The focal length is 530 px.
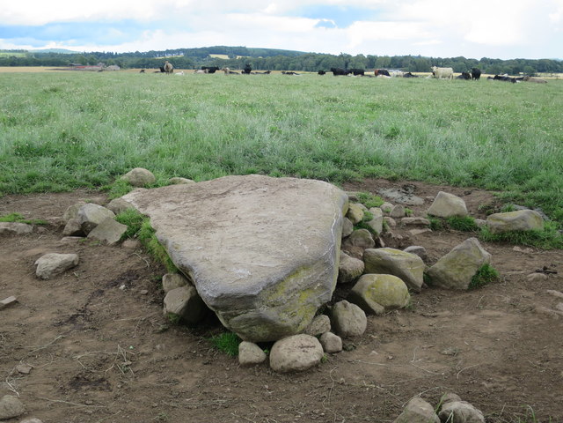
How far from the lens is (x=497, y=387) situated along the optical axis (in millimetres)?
3461

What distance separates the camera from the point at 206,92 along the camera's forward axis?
814 inches

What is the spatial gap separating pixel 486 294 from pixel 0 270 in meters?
4.91

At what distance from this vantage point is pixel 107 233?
6156 millimetres

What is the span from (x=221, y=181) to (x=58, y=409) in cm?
389

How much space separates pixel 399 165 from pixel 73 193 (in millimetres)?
5605

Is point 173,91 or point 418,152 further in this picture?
point 173,91

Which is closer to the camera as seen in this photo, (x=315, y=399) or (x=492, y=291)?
(x=315, y=399)

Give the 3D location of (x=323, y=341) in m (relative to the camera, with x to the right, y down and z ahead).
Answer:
(0.32, 1.01, 4.09)

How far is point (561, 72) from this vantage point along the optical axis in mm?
70375

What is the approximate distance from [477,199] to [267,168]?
346 centimetres

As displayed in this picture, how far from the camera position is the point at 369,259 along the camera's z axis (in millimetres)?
5387

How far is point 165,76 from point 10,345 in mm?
33464

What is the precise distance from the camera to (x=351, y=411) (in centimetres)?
331

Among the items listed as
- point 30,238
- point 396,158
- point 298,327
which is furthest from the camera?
point 396,158

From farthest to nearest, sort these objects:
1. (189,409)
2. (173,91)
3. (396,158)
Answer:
1. (173,91)
2. (396,158)
3. (189,409)

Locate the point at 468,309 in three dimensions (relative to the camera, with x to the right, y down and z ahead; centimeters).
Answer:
(168, 88, 473)

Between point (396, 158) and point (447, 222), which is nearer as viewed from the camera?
point (447, 222)

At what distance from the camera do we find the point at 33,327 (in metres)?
4.46

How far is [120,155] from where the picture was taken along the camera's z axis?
937cm

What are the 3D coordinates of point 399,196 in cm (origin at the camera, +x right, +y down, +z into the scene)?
(186, -24, 829)

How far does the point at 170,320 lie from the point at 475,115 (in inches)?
509

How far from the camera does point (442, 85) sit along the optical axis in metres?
30.3
